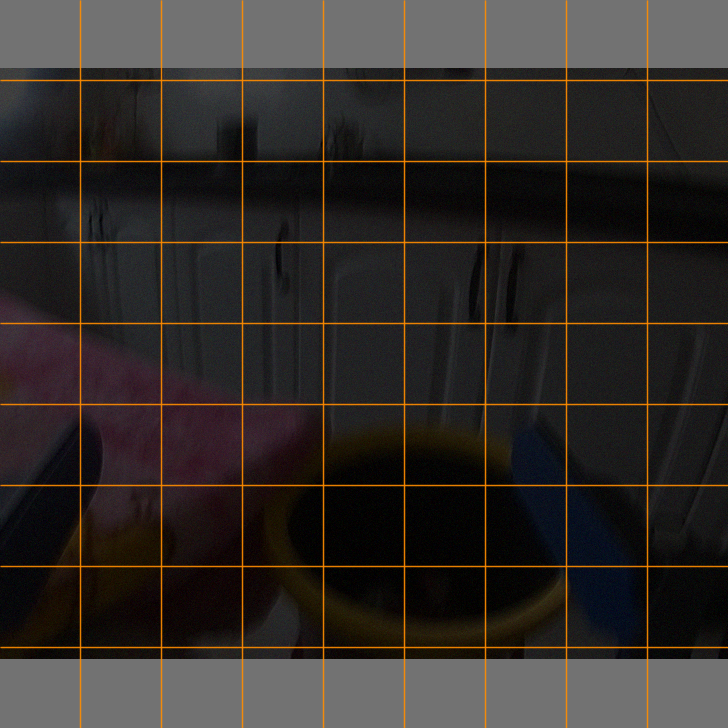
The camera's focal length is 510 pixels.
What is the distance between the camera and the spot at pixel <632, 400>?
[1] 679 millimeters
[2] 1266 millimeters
[1] 679 millimeters

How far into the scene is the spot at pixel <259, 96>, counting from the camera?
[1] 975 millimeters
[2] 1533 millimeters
[2] 1533 millimeters

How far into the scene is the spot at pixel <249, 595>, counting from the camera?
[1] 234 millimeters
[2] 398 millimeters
[2] 398 millimeters

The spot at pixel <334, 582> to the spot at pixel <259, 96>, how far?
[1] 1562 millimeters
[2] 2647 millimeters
[1] 1562 millimeters

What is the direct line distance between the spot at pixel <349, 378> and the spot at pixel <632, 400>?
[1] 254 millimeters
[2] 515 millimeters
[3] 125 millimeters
[2] 515 millimeters

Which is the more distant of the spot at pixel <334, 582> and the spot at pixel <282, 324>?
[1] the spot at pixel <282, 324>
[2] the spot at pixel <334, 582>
[1] the spot at pixel <282, 324>

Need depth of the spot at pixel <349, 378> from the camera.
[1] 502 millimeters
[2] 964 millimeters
[2] 964 millimeters

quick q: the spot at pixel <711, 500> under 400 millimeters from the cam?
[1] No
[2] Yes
[1] No

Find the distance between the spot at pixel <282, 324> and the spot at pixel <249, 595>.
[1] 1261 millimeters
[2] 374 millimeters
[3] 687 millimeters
[3] 687 millimeters

